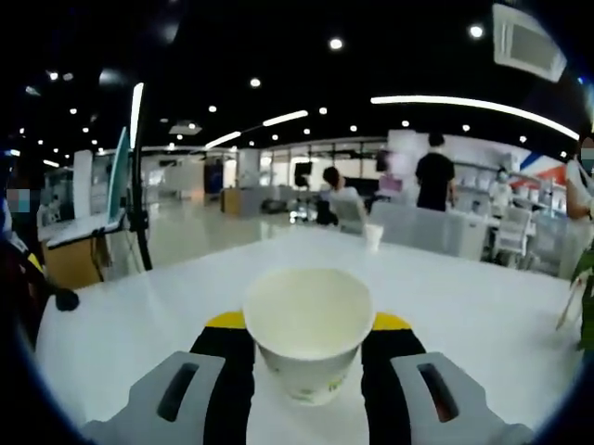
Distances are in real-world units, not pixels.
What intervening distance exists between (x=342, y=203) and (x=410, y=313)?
196.1 cm

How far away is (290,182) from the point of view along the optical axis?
654.4 cm

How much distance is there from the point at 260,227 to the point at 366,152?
161.06 inches

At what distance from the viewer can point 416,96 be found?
257.7cm

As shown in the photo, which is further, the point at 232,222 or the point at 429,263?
the point at 232,222

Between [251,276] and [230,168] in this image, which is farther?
[230,168]

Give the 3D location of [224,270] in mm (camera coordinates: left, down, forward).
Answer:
(244, 134, 546)

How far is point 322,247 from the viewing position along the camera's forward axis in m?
0.82

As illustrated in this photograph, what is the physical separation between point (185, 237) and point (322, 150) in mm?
4944

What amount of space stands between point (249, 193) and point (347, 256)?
5.51 metres

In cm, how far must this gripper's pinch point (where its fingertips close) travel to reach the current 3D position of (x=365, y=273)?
48.5

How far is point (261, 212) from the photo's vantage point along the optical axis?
627.6cm

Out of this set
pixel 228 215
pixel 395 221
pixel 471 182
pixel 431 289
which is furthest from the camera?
pixel 228 215

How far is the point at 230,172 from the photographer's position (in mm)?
6138

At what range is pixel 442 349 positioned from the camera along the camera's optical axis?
0.24 metres

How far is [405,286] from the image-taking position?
48.6cm

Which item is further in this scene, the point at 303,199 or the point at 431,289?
the point at 303,199

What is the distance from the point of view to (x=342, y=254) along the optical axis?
0.73 m

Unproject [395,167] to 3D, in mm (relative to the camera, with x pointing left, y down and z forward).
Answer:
(-1487, -960, 2931)

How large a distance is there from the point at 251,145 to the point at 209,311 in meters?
6.52

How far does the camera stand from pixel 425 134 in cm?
429.2

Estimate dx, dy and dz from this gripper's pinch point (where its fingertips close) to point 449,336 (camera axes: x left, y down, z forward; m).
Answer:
(-0.273, 0.164, 0.139)

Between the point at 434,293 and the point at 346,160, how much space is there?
252.49 inches

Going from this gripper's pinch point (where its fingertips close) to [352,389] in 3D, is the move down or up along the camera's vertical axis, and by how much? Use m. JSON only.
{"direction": "down", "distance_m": 0.170}

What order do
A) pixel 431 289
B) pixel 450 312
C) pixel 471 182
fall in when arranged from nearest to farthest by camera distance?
pixel 450 312, pixel 431 289, pixel 471 182

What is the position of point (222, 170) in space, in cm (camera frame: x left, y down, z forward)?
(285.8, -189.7, 617.5)

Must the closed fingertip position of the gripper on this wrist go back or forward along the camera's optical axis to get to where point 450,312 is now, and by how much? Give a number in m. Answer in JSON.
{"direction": "forward", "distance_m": 0.210}
